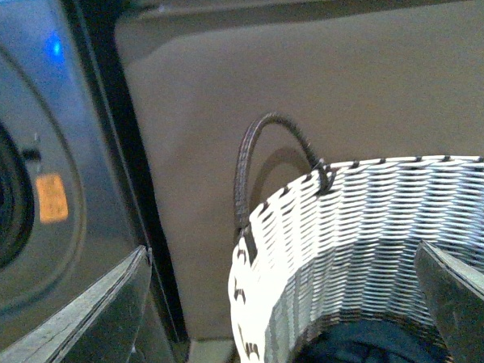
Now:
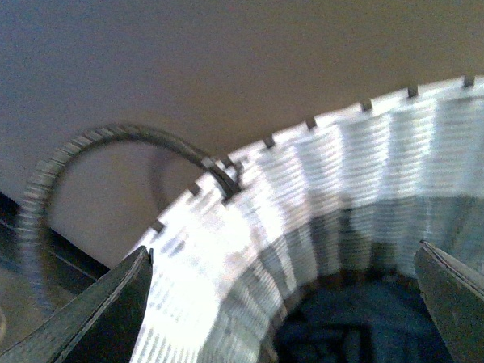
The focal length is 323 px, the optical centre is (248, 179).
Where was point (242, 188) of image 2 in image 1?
[329, 191]
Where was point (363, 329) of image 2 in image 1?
[382, 356]
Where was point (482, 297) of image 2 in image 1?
on the gripper
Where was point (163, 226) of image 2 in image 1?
[288, 189]
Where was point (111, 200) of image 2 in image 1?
[218, 184]
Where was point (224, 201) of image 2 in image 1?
[317, 195]
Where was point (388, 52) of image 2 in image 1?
[438, 123]
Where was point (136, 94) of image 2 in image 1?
[284, 107]
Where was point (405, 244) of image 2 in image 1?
[420, 287]
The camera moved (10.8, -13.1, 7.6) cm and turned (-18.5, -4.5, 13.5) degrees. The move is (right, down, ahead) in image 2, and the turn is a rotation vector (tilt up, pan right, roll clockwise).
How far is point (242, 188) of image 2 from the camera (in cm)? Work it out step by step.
Match in image 1: (329, 191)
Lens distortion: small
Corrected for the turn = (329, 191) rotated by (18.5, 4.5, -13.5) degrees = (349, 60)
Parallax in y = 60 − 188 = -128 px
Pixels from centre = 60 − 179 = -119 px
Depth = (focal length × move down − pixels from centre × move ahead) / parallax = (323 × (-13.1) − (-119) × 7.6) / (-128) = (-4231.3 − (-904.4)) / (-128) = -3326.9 / (-128) = 26.0 cm
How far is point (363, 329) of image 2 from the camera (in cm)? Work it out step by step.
Match in image 1: (382, 356)
Lens distortion: small
Corrected for the turn = (382, 356) rotated by (18.5, 4.5, -13.5) degrees = (422, 207)
Parallax in y = 207 − 329 = -122 px
Pixels from centre = 207 − 179 = 28 px
Depth = (focal length × move down − pixels from centre × move ahead) / parallax = (323 × (-13.1) − 28 × 7.6) / (-122) = (-4231.3 − 212.8) / (-122) = -4444.1 / (-122) = 36.4 cm
